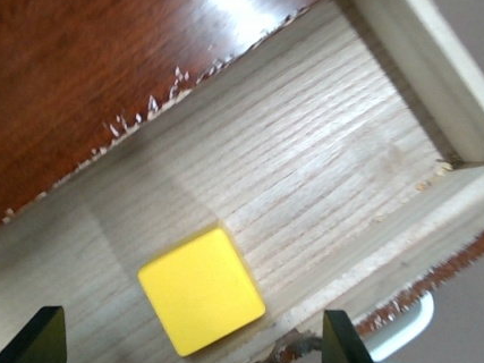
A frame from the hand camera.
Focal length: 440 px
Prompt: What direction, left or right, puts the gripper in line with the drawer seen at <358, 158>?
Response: Confirmed: right.

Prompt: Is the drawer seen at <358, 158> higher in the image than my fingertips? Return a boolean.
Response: True.

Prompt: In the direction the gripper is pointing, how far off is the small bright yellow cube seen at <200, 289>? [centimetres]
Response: 5.4 centimetres.

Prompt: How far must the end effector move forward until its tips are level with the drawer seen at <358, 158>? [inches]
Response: 4.5 inches or so.

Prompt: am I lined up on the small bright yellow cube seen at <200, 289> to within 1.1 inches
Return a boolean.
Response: True

